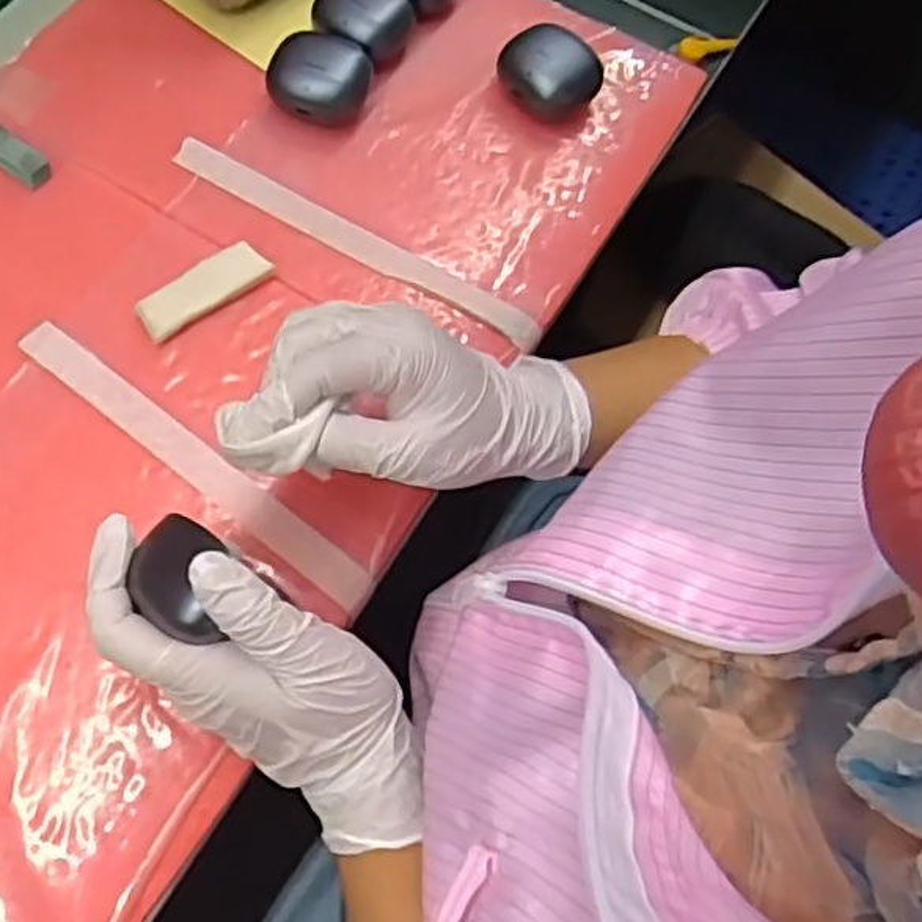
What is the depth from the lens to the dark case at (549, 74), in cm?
52.0
